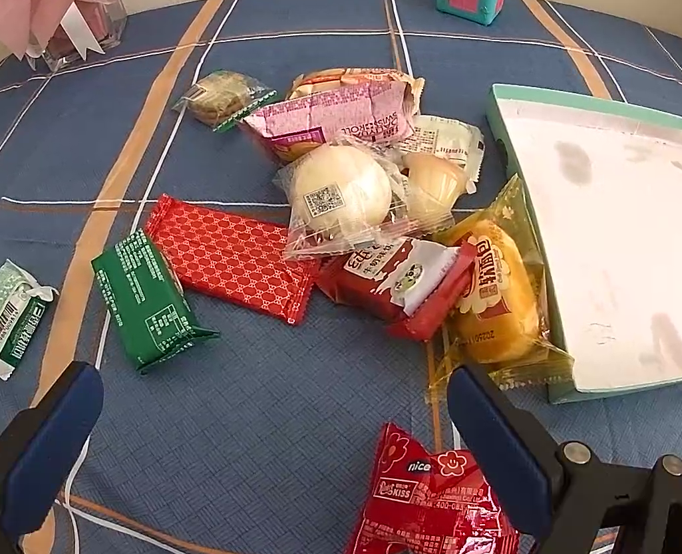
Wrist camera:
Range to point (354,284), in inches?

8.2 in.

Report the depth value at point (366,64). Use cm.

33.5 cm.

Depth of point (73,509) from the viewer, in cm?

16.4 cm.

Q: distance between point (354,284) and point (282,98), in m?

0.196 m.

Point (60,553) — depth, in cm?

14.9 cm.

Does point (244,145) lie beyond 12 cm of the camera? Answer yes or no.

Yes.

